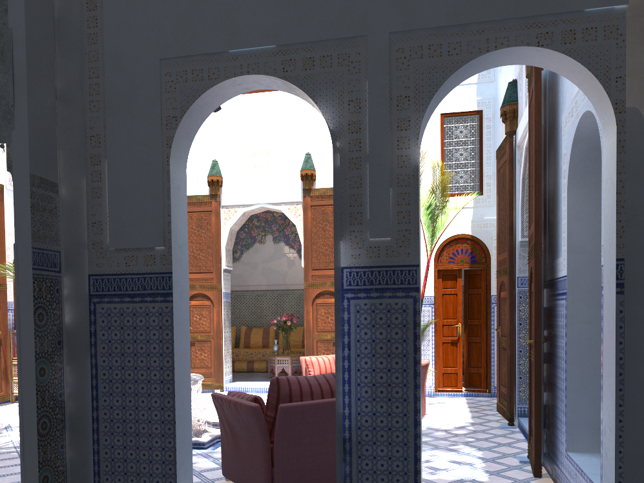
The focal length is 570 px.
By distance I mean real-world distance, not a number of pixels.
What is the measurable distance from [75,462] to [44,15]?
1.94 meters

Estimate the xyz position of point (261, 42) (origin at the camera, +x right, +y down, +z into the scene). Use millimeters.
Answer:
(-244, -784, 2422)

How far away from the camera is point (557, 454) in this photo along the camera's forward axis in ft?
10.1

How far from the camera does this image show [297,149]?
23.7 feet

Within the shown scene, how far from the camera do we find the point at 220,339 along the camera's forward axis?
23.3 feet

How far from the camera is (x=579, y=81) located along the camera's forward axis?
211cm

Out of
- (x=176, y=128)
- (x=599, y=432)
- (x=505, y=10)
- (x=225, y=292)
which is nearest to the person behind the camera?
(x=505, y=10)

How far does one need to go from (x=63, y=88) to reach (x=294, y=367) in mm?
5717

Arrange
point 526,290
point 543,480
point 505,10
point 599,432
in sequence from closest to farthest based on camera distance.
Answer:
point 505,10, point 599,432, point 543,480, point 526,290

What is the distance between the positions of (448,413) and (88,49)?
4360 millimetres

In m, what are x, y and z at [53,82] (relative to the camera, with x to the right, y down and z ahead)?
(-1.17, -0.68, 2.60)

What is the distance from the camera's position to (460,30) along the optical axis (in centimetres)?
227

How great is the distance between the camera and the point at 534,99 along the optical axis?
3365mm

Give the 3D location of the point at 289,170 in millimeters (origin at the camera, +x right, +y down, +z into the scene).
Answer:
(-408, -857, 7227)

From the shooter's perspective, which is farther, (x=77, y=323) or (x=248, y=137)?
(x=248, y=137)

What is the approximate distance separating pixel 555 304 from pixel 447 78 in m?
1.64

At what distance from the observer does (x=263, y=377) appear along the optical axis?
800cm

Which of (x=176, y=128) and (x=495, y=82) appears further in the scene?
(x=495, y=82)

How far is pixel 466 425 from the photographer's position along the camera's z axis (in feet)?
15.8

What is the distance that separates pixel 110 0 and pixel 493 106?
5128 millimetres

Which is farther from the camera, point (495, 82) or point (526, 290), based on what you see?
point (495, 82)

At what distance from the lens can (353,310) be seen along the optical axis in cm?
222

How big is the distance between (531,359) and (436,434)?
128 centimetres
